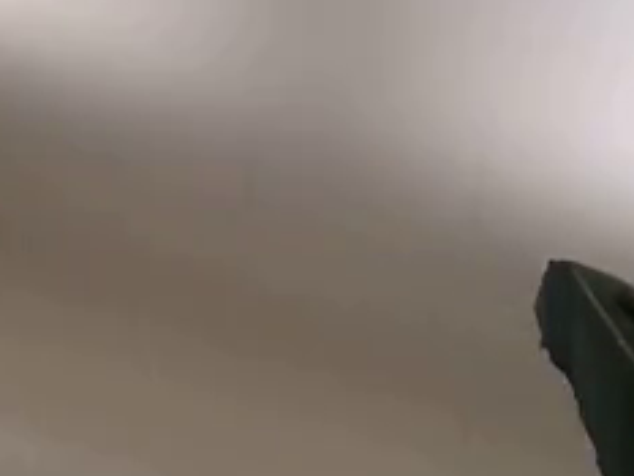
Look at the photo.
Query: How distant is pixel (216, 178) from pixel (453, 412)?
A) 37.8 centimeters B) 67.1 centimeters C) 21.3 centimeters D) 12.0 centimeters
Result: D)
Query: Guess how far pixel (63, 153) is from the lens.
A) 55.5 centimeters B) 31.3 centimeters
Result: B)
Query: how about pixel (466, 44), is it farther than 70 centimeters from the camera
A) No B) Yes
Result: A)
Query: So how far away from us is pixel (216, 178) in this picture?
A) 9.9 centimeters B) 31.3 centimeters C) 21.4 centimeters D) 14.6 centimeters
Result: B)
